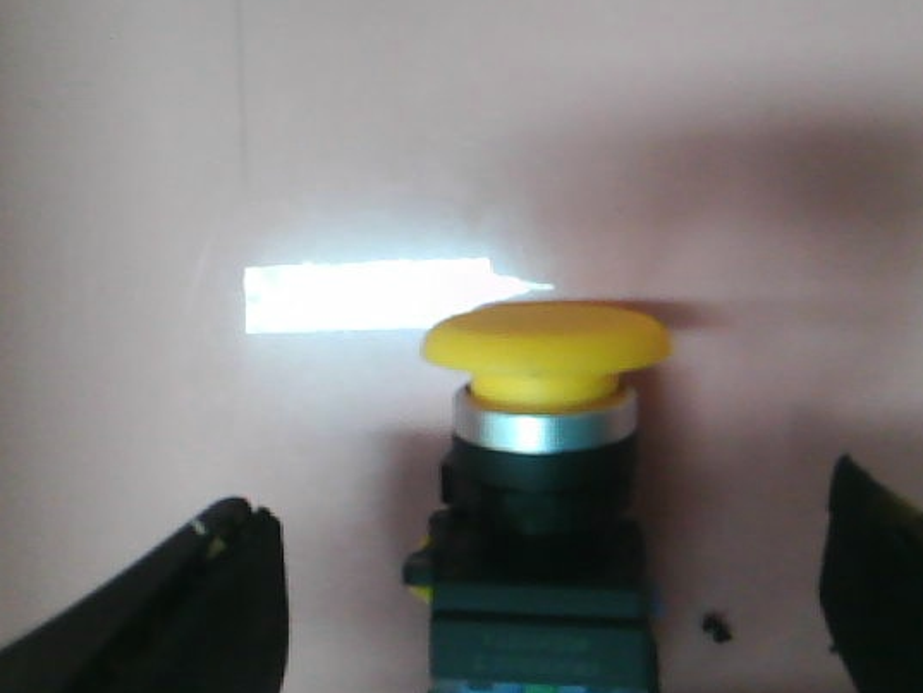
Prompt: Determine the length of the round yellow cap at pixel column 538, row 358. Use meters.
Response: 0.037m

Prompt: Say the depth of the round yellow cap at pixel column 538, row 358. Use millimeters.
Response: 120mm

